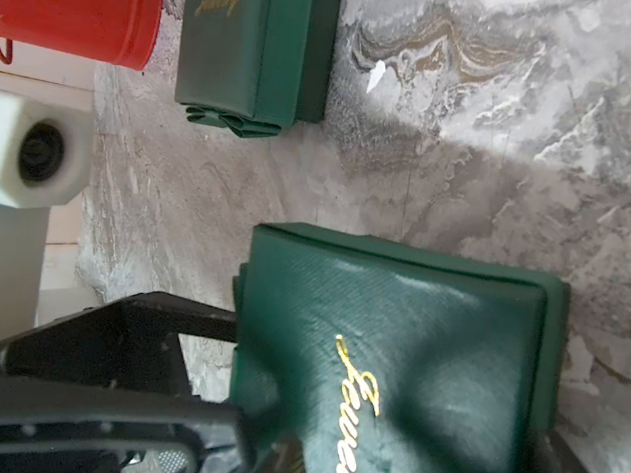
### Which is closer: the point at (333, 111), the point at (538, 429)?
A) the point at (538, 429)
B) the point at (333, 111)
A) the point at (538, 429)

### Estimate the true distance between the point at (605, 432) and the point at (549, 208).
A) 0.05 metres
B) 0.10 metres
A) 0.05 metres

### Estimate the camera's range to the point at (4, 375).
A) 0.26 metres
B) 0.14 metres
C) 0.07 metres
B) 0.14 metres

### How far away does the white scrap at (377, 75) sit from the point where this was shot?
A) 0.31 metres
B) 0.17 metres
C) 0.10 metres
B) 0.17 metres

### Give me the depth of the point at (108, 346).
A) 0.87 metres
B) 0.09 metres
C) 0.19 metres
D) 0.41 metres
C) 0.19 metres

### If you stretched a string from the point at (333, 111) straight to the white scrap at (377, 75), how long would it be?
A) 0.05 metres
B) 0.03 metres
B) 0.03 metres

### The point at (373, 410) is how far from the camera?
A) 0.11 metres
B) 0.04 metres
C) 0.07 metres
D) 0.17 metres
A) 0.11 metres

